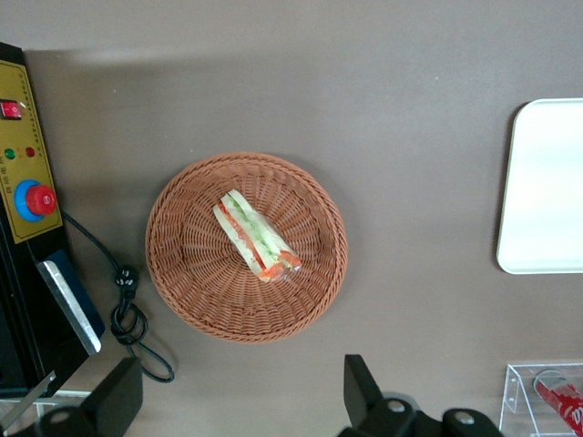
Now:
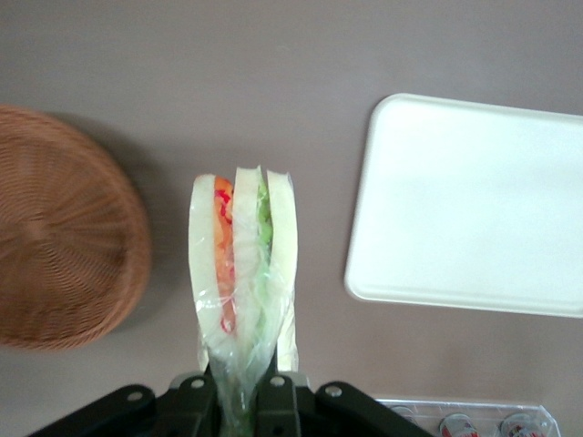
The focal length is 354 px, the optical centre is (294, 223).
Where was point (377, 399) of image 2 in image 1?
[527, 364]
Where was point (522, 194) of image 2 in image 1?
out of view
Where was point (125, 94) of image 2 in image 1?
[312, 129]
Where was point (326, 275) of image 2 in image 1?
[478, 258]
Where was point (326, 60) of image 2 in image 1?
[472, 81]
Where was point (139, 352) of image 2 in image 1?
[322, 339]
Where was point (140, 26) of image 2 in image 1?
[324, 76]
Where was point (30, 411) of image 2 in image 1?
[234, 396]
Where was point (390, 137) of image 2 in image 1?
[529, 136]
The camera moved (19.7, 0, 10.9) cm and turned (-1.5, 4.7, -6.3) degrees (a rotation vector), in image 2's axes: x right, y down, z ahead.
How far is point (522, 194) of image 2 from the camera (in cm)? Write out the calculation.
Match in image 1: out of view, so can't triangulate
Depth ≈ 45.2 cm
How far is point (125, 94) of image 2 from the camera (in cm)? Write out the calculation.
Match in image 1: (312, 129)
Lens distortion: small
Corrected for the turn = (312, 129) rotated by (1.5, -4.7, 6.3) degrees = (294, 120)
Parallax in x = 294 − 125 = 169 px
Pixels from centre = 294 − 294 = 0 px
Depth = (focal length × move right − pixels from centre × move ahead) ÷ parallax = (354 × 19.7 − 0 × 10.9) ÷ 169 = (6973.8 − 0) ÷ 169 = 6973.8 ÷ 169 = 41.3 cm
